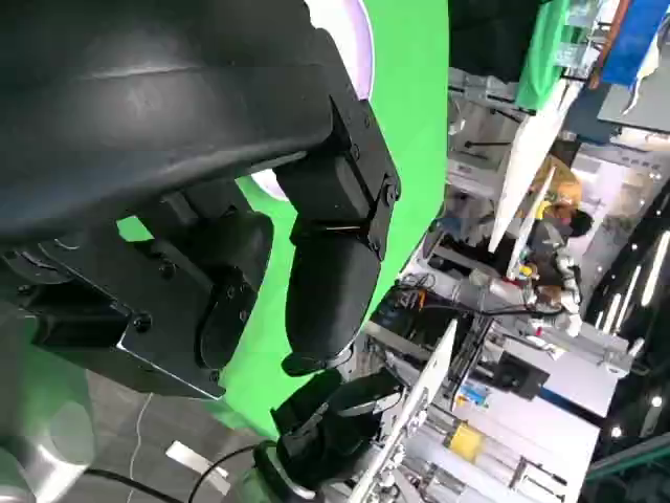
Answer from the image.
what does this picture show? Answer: a black robotic gripper over a bright green surface, with a cluttered indoor workspace behind it.
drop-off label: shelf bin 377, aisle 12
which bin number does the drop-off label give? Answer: bin 377
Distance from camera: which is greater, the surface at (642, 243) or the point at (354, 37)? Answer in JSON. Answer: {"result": "surface at (642, 243)"}
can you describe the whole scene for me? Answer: a black robotic hand or gripper fills the left side, in front of a bright green surface with a round, pale item partly hidden behind it. the view is tilted sideways, and the background looks like a busy workshop or lab with tables, equipment and cables. there's someone in yellow further back and bright lights overhead.
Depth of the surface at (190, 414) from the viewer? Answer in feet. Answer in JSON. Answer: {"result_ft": 4.9}
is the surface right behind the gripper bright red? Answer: no, it's green
